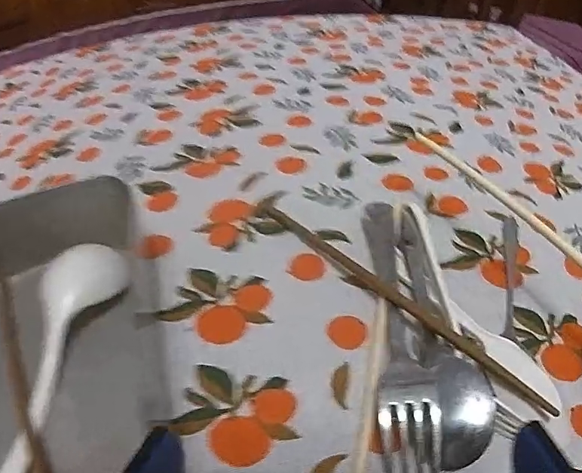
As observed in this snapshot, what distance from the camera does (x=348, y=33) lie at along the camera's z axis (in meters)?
0.580

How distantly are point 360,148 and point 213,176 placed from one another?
11.5 centimetres

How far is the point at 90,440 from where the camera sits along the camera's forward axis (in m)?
0.185

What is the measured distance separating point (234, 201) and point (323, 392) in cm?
15.2

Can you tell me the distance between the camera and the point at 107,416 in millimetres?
194

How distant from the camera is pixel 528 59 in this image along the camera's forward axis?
0.566 meters

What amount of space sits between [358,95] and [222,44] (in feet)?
0.721

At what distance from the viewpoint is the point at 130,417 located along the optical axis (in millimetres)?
195

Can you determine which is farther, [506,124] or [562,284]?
[506,124]

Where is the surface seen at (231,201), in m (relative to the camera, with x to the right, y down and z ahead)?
(-0.040, -0.024, 0.309)

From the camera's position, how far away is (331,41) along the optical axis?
1.821 feet

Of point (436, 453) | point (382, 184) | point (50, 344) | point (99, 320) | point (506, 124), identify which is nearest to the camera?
point (436, 453)

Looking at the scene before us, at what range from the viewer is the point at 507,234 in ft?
0.936

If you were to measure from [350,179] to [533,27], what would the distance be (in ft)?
3.633

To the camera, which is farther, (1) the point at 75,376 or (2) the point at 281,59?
(2) the point at 281,59

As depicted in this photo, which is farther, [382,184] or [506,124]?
[506,124]

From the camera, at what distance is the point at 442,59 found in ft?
1.717

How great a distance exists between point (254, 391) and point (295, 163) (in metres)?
0.183

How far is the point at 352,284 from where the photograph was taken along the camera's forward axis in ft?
0.833

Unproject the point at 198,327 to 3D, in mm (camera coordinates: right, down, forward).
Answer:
(-48, 46, 234)

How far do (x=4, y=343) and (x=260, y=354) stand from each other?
15.0 cm

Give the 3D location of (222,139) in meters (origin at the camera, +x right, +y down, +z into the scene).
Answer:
(-0.056, -0.080, 0.371)

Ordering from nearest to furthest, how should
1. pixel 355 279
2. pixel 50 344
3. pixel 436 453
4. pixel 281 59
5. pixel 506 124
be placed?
pixel 436 453 → pixel 50 344 → pixel 355 279 → pixel 506 124 → pixel 281 59
